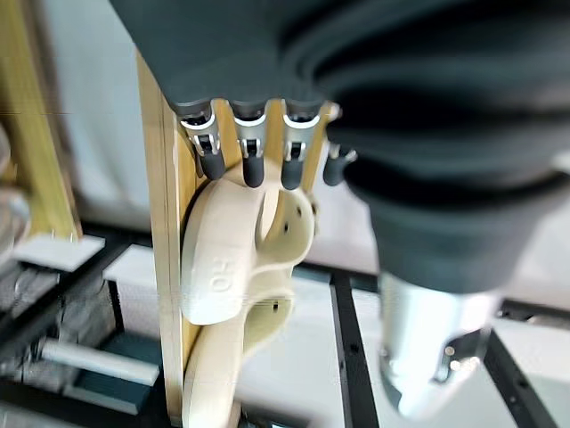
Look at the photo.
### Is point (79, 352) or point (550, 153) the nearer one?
point (550, 153)

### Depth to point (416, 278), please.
3.0 in

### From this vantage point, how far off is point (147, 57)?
2.4 in

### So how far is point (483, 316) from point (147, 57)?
4.9 in

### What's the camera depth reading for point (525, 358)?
15.8 in

